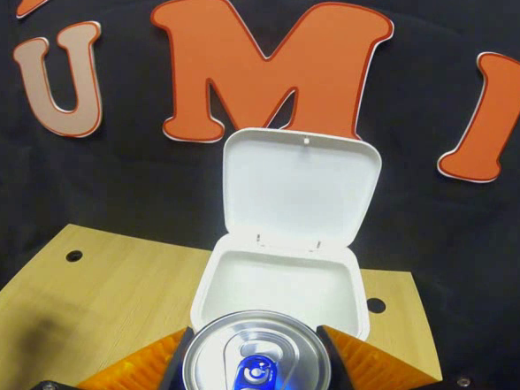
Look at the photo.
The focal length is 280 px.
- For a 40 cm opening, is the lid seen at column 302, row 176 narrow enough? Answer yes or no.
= yes
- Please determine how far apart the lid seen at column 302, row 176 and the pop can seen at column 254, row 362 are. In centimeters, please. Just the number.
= 26.8
